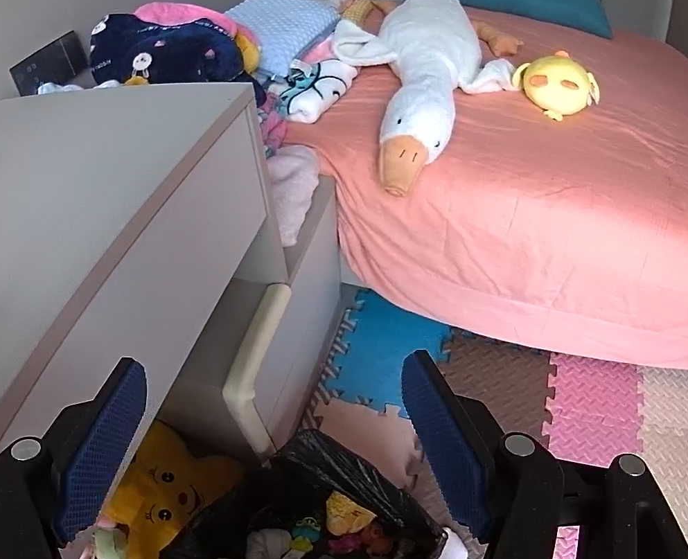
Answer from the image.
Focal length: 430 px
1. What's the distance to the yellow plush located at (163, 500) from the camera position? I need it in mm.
697
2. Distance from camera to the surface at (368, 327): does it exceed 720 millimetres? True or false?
True
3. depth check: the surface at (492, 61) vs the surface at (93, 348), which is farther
surface at (492, 61)
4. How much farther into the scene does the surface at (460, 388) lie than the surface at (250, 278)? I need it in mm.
334
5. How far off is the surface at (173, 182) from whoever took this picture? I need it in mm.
310
